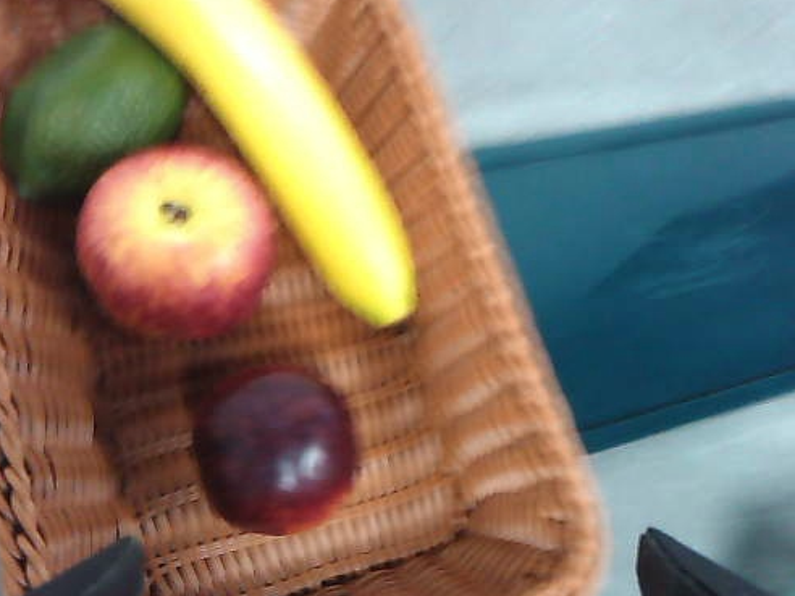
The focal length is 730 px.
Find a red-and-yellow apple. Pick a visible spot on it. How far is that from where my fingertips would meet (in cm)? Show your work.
Where the fingertips would meet: pixel (399, 553), depth ≈ 12.3 cm
Red-and-yellow apple: pixel (175, 238), depth ≈ 24.7 cm
Ahead = object depth - fingertip depth = 24.7 - 12.3 = 12.4 cm
Right of the fingertips ≈ -7.4 cm
Down from the fingertips ≈ -7.6 cm
Distance = √(ahead² + right² + down²) = √(12.4² + (-7.4)² + (-7.6)²) = 16.3 cm
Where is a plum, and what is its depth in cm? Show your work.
Pixel: (277, 449)
Edge pixels: (274, 365), (274, 535)
Apparent size = 535 - 365 = 170 px
True size ≈ 5.9 cm
Distance from the camera = focal length × true size / apparent size = 730 × 5.9 / 170 = 25.3 cm
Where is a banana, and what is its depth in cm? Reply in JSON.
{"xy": [277, 134], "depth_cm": 28.3}
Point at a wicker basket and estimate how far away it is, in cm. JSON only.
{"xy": [511, 524], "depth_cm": 28.9}
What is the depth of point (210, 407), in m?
0.26
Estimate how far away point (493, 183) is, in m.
0.37
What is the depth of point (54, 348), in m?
0.27
